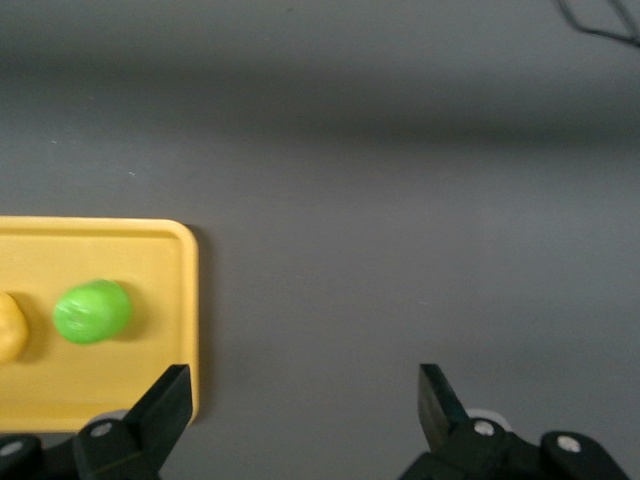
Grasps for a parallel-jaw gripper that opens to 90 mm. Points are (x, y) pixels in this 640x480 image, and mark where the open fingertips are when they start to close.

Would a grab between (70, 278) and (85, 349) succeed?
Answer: Yes

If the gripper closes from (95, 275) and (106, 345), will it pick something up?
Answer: Yes

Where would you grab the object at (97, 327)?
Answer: [[79, 276], [110, 346]]

